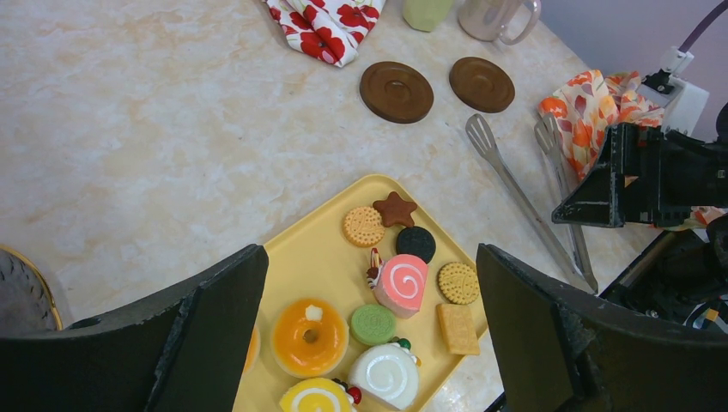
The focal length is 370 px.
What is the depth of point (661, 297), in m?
0.47
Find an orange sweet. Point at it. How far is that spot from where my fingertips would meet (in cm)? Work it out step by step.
Where the fingertips would meet: at (370, 254), depth ≈ 14.9 cm
Orange sweet: at (309, 335), depth ≈ 33.7 cm
Ahead = object depth - fingertip depth = 33.7 - 14.9 = 18.8 cm
Right of the fingertips ≈ -5.5 cm
Down from the fingertips ≈ 9.8 cm
Straight-line distance = sqrt(ahead^2 + right^2 + down^2) = sqrt(18.8^2 + (-5.5)^2 + 9.8^2) = 21.9 cm
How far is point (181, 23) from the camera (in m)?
0.51
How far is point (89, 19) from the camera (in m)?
0.47
